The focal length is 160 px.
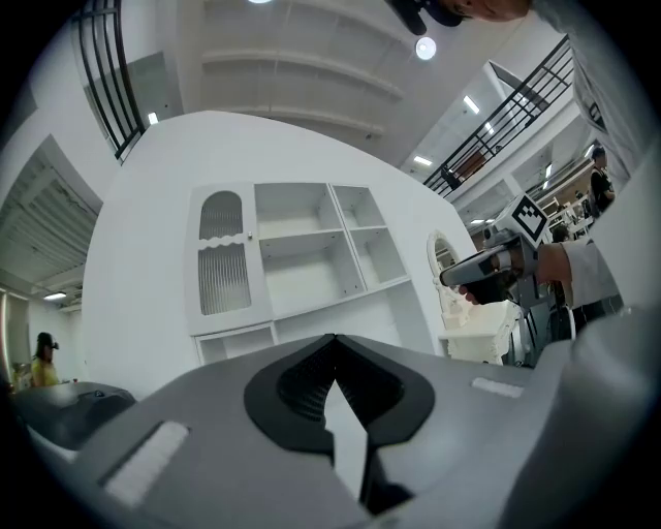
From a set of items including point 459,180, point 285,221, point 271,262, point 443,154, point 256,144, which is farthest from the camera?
point 443,154

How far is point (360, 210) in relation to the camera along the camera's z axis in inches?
40.47

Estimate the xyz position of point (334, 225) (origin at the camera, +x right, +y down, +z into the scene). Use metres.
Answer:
(0.005, -0.195, 0.816)

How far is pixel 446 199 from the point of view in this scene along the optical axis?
10.635 feet

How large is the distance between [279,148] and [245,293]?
1.273 metres

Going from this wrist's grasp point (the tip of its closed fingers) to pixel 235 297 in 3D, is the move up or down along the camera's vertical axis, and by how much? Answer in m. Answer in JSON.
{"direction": "down", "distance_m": 0.068}

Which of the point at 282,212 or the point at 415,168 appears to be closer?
the point at 282,212

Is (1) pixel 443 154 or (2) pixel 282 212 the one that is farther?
(1) pixel 443 154

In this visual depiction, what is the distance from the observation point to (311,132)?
4.551 ft

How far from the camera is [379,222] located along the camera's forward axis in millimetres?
895

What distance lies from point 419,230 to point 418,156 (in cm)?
488.3

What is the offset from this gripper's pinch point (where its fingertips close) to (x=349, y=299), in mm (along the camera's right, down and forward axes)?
(62, 104, 538)

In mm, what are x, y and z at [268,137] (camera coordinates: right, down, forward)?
(-597, -1142, 1143)

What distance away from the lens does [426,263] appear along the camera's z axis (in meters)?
1.205

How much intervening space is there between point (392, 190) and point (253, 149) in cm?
132.9

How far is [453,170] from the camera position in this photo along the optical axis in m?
3.087

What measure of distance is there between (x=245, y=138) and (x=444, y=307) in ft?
7.382

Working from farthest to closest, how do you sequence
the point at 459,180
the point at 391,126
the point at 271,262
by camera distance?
the point at 391,126 > the point at 459,180 > the point at 271,262

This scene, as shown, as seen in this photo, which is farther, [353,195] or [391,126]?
[391,126]

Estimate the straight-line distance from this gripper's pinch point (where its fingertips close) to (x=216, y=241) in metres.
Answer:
0.619

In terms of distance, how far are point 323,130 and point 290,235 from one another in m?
4.590

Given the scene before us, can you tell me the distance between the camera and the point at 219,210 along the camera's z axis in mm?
563

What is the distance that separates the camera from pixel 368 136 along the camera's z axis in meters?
3.990

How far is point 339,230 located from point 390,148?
211.72 inches

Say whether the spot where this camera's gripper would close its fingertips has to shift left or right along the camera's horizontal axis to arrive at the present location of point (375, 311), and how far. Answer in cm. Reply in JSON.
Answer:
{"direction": "right", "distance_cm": 24.8}

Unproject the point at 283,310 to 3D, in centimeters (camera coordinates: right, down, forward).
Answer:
(-24.9, 24.3, 74.2)

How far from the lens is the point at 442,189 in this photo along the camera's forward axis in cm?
360.3
